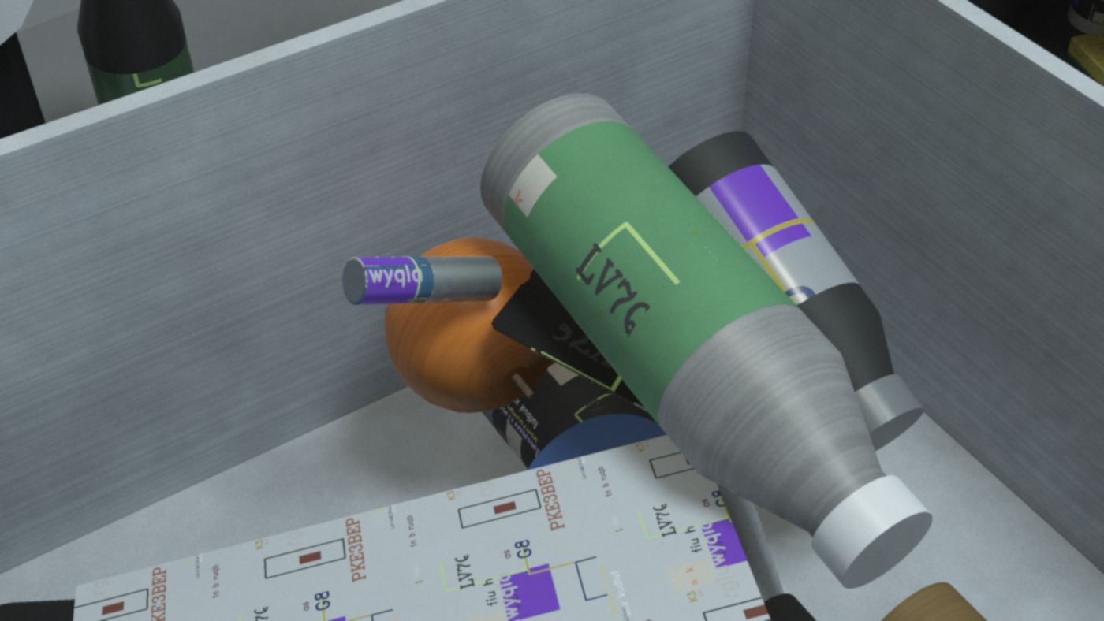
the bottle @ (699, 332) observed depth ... 39.2 cm
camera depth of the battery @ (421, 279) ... 43.1 cm
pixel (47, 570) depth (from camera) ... 50.6 cm
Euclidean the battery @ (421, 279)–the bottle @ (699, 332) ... 9.0 cm
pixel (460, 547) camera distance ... 41.0 cm
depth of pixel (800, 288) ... 44.7 cm
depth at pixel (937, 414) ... 54.7 cm
